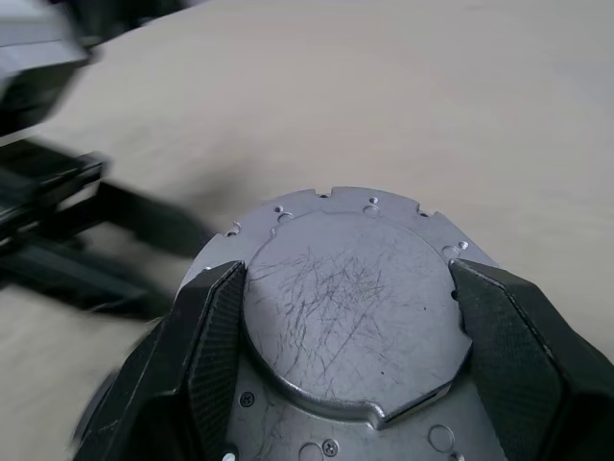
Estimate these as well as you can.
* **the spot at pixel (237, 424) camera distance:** 8 centimeters
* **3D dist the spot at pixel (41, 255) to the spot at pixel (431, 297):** 12 centimeters
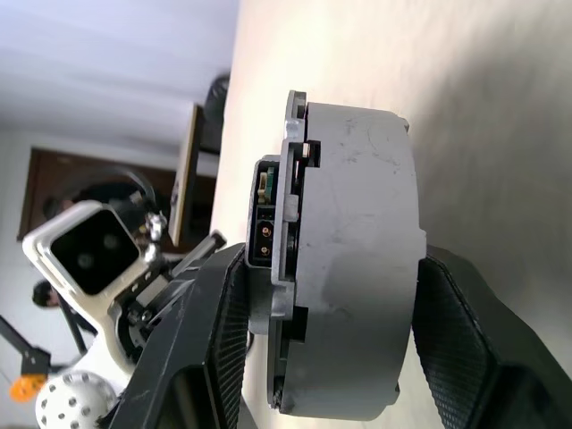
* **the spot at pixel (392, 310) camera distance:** 7 centimeters
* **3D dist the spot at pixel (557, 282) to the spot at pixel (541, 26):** 8 centimeters
